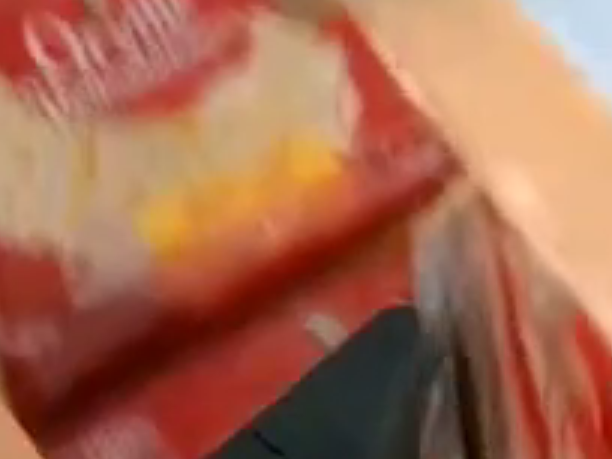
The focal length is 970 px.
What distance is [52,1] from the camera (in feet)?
0.83

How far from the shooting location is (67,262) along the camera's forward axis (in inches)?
8.52

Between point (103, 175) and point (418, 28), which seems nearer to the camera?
point (103, 175)

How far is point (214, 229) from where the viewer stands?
238 millimetres

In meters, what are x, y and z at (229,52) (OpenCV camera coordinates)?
(-0.021, -0.050, 0.275)

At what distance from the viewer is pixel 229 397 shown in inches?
8.38

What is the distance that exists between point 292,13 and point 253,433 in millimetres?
235

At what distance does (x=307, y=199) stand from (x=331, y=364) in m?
0.17

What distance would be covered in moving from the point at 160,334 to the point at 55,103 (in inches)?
2.49

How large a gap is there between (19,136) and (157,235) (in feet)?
0.12

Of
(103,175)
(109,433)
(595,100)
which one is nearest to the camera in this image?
(109,433)

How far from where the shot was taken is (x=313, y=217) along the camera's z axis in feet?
0.83

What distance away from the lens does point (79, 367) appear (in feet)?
0.66

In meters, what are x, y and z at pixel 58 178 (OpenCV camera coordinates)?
(-0.055, -0.012, 0.228)

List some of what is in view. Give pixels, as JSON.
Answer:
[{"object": "packet", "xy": [496, 430]}]

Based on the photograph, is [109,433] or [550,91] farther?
[550,91]

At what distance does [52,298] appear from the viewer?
209 millimetres

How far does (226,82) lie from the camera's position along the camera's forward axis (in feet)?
0.88
